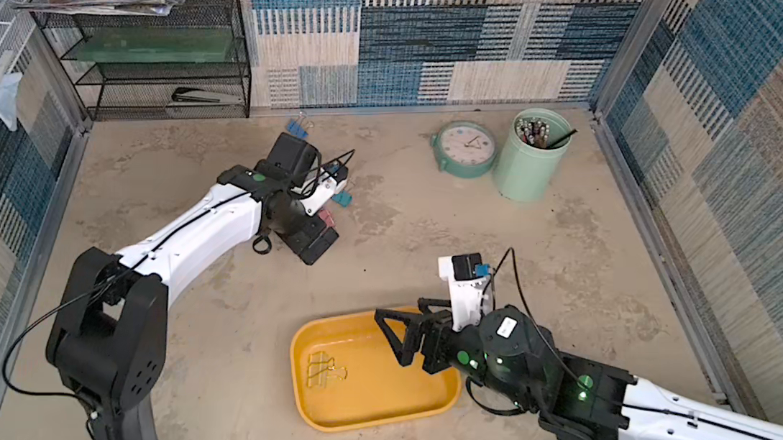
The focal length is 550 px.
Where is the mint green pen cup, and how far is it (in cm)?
(527, 166), 99.0 cm
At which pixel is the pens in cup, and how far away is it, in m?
(537, 134), 0.951 m
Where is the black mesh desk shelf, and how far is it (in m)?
(139, 39), 1.048 m
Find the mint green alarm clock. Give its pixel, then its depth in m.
(460, 149), 1.125 m
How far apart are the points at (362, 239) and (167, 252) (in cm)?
54.8
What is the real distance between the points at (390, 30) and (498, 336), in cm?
71.2
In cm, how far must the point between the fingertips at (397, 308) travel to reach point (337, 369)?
18.3
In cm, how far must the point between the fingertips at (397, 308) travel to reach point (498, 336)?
20.1
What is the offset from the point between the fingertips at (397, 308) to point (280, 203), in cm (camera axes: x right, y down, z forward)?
-15.7, -15.1, -7.6
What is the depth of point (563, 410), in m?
0.569
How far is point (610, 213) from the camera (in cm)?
106.3
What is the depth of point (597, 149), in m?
1.167
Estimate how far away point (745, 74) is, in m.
0.846
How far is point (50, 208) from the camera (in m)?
1.136
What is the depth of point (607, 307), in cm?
93.5
